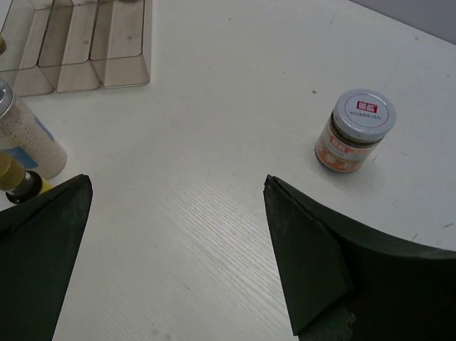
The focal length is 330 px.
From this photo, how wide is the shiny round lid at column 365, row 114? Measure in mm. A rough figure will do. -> The true width of the shiny round lid at column 365, row 114 is 58 mm.
